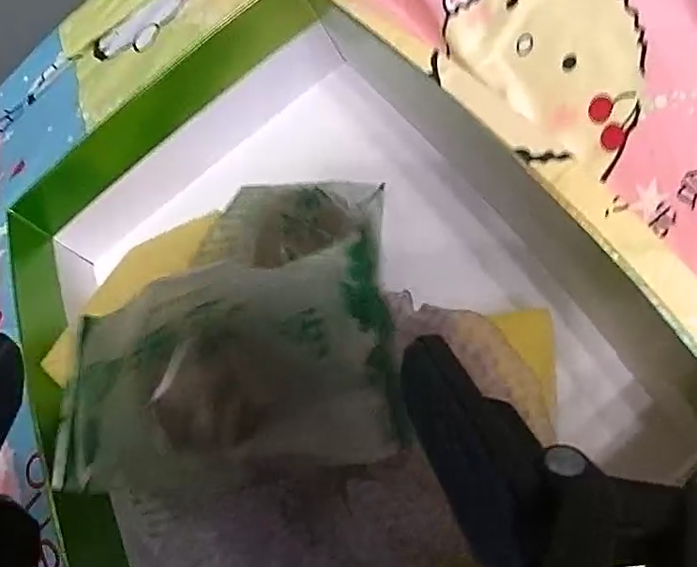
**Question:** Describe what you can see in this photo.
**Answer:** An open box with green edges and a white inside holds translucent green-printed packets with something brownish in them, along with yellow pieces and a pale purplish item. Dark gripper parts reach in from the edges of the view. Around the box is a colourful surface with cartoon drawings, including a pale yellow character with red cheeks or cherries on a pink background.

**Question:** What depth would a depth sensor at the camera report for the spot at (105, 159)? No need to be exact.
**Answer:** ~0.28 m.

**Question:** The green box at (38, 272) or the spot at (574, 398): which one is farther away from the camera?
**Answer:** The green box at (38, 272).

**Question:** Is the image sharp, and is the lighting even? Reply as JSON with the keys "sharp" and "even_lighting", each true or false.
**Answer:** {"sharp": false, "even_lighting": false}

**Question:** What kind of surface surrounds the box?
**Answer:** A colourful, cartoon-printed surface

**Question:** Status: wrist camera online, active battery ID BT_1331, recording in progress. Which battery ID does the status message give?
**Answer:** The status message gives the battery ID as BT_1331.

